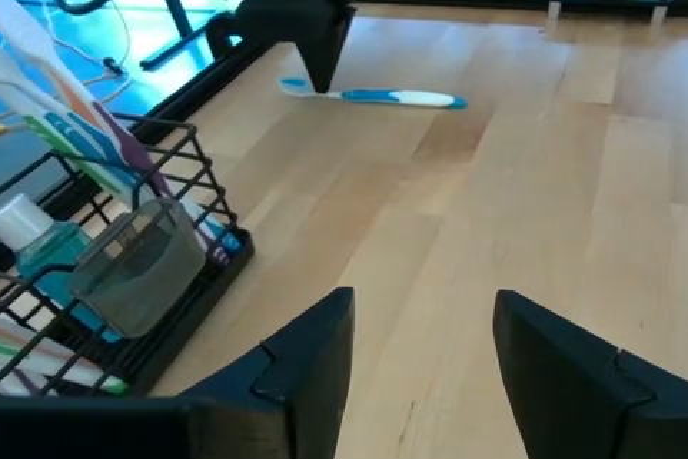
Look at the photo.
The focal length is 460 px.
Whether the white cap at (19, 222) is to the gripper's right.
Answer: Nope
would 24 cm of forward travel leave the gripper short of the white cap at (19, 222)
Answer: Nope
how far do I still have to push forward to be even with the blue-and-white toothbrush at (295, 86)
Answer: ~411 mm
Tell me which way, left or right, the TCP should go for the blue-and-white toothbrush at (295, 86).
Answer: Left
